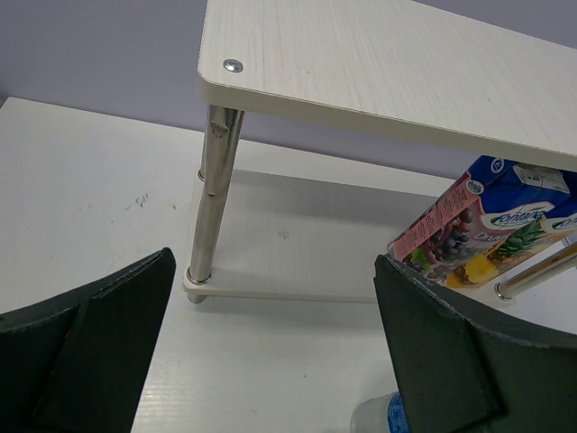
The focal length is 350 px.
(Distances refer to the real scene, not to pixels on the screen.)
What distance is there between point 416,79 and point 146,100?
1.599 feet

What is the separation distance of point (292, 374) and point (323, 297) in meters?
0.108

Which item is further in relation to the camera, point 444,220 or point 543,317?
point 543,317

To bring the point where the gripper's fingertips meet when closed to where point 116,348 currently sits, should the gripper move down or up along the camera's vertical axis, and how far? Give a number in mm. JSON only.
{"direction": "down", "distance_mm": 20}

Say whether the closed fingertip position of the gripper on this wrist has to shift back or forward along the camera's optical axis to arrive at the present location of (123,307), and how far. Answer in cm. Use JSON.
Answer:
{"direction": "back", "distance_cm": 4.4}

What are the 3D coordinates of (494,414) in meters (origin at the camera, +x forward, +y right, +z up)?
(0.067, 0.040, -0.037)

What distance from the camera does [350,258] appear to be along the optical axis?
50.5 centimetres

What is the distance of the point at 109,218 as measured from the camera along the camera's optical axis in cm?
51.0

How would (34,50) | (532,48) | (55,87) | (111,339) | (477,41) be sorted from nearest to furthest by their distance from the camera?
1. (111,339)
2. (477,41)
3. (532,48)
4. (34,50)
5. (55,87)

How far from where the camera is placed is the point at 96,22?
1.613 feet

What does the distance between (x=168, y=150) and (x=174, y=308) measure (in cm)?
28.3

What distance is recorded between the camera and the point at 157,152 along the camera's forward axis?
23.64 inches

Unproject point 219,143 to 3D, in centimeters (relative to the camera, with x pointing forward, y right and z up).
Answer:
(24.7, -4.7, 5.3)

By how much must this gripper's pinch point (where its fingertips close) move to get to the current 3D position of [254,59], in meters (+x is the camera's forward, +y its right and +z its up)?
(0.072, -0.015, 0.118)

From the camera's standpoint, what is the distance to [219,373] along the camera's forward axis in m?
0.434

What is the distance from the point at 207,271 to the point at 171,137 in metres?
0.320

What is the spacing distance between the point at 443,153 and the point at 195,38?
1.699 feet

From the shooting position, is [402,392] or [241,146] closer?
[402,392]

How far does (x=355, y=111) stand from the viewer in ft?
0.720

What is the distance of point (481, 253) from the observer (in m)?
0.421

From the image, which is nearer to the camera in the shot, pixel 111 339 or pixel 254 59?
pixel 111 339

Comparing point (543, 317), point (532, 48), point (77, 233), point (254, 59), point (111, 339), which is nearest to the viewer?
point (111, 339)

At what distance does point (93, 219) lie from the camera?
0.503m

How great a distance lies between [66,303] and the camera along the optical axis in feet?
0.293

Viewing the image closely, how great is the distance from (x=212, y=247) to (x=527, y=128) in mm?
299

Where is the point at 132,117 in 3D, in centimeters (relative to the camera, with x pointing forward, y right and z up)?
(62.7, -27.6, 18.1)

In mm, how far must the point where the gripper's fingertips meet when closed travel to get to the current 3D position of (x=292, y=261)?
330
